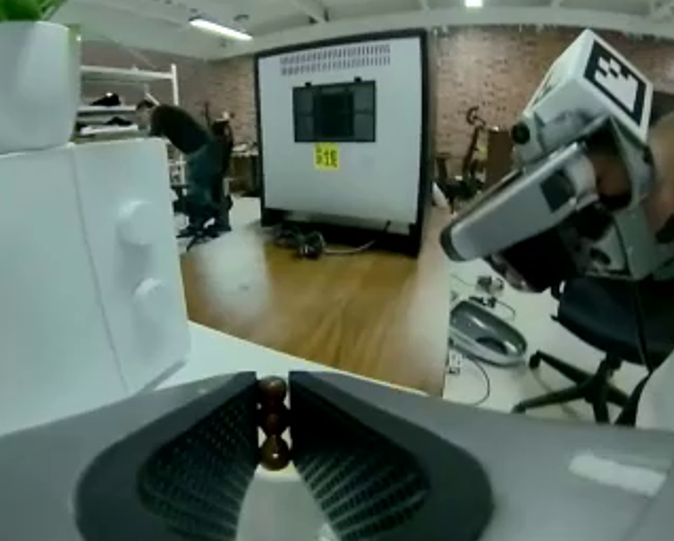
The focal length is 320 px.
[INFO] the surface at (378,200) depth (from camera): 73.0 centimetres.
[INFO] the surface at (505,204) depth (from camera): 18.9 centimetres.
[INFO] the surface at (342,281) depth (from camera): 63.9 centimetres.
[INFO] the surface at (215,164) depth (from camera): 269.8 centimetres.
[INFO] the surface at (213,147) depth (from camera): 265.8 centimetres.
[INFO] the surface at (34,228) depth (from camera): 15.4 centimetres.
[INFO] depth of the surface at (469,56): 369.2 centimetres.
